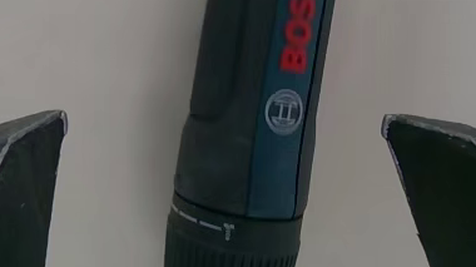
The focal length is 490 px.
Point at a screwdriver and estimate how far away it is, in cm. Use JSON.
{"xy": [272, 49], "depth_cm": 11.6}
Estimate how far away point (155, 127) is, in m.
0.136
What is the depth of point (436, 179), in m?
0.085
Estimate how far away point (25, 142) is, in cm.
8.0
